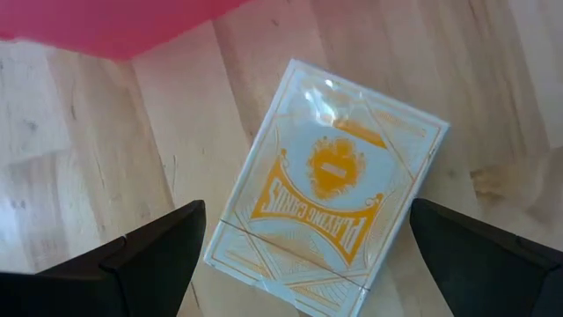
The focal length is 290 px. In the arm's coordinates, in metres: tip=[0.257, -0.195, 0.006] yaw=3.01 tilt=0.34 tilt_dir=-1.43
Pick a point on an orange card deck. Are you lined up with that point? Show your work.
Orange card deck: pixel (327, 176)
Spot straight below the gripper: (310, 207)
Offset right in the image ≈ 0.006 m
Offset up in the image ≈ 0.013 m
Image right, in the arm's axes = (cos(yaw), sin(yaw)) = (cos(3.01), sin(3.01)) = (-0.991, 0.131)
Image up, in the arm's axes = (-sin(yaw), cos(yaw)) = (-0.131, -0.991)
Move = offset right · image right + offset up · image up = 0.006 · (-0.991, 0.131) + 0.013 · (-0.131, -0.991) = (-0.008, -0.012) m
New position = tip + move = (0.257, -0.195) + (-0.008, -0.012) = (0.249, -0.207) m
Length of the move = √((-0.008)² + (-0.012)²) = 0.014 m
Lined up (within 0.02 m)? 0.014 < 0.02, so yes
